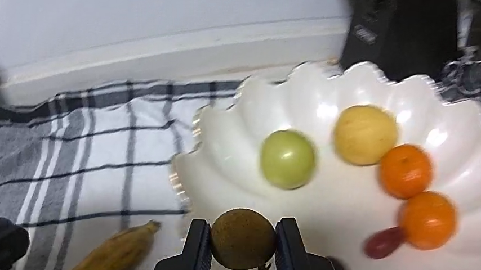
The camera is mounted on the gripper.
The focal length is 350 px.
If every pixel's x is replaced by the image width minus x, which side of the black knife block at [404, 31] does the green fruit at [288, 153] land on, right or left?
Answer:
Right.
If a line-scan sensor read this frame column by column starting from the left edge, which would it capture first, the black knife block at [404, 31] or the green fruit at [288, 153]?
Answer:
The green fruit.
